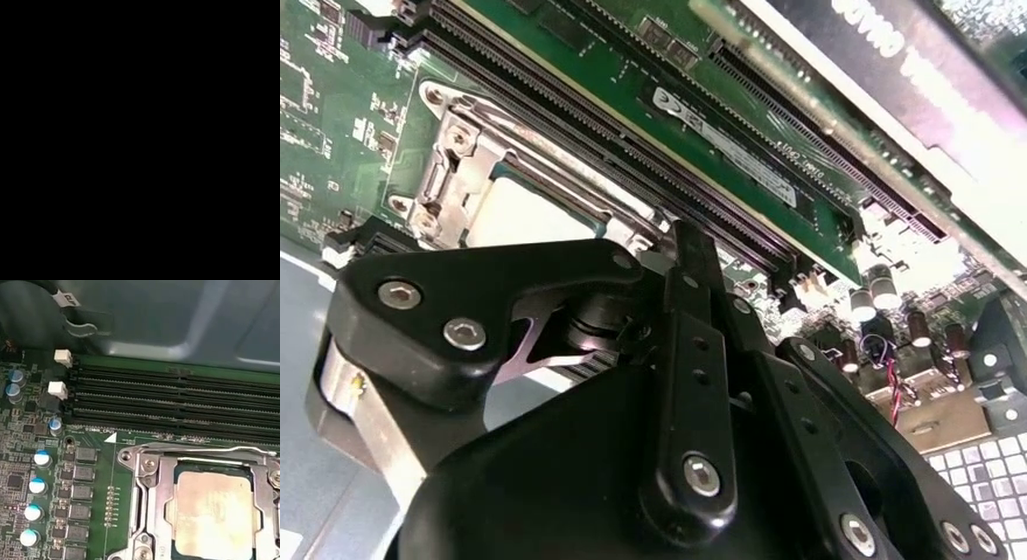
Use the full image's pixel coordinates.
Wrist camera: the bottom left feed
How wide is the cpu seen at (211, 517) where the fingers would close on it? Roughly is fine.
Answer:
4 centimeters
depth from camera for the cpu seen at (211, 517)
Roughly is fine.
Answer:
17 centimeters
